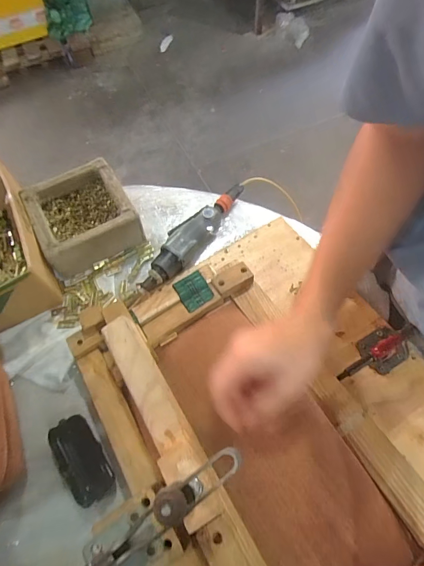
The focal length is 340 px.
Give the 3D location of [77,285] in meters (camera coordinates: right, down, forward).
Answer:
(-0.235, 0.005, 0.596)

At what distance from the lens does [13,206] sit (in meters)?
0.552

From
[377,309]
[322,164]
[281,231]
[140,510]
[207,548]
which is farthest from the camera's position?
[322,164]

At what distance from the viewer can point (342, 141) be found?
1.885m

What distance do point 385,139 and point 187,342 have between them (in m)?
0.337

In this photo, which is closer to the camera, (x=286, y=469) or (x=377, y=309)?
(x=286, y=469)

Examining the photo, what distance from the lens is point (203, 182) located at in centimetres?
192.4

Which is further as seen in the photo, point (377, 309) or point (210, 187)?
point (210, 187)

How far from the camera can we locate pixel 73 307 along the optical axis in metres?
0.583

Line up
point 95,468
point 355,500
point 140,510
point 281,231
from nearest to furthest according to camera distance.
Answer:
1. point 140,510
2. point 355,500
3. point 95,468
4. point 281,231

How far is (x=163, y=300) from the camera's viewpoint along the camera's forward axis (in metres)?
0.513

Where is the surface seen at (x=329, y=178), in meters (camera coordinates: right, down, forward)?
(0.675, -0.597, 1.952)

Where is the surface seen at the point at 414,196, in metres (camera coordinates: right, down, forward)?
(0.209, -0.089, 0.352)

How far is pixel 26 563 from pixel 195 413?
10.90 inches

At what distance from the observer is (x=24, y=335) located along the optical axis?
547 mm

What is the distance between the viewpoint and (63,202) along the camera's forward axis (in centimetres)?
64.2

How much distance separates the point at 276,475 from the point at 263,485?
1.8 cm

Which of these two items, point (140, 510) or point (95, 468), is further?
point (95, 468)

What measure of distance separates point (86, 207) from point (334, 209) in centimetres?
46.6

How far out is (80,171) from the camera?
0.638 metres

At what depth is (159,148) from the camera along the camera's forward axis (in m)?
1.978

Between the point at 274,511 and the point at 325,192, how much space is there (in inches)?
73.48

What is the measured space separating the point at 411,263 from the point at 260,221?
1.131 ft
